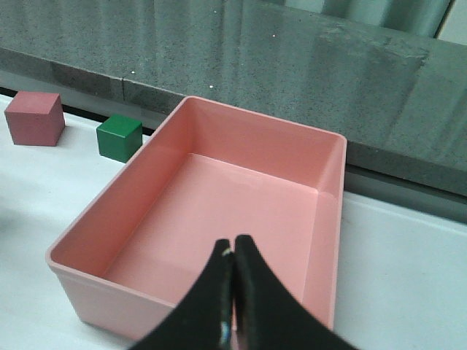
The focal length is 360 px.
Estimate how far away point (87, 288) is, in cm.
29.9
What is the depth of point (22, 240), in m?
0.42
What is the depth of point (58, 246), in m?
0.31
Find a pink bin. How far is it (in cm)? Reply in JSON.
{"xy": [219, 211], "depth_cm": 49.0}
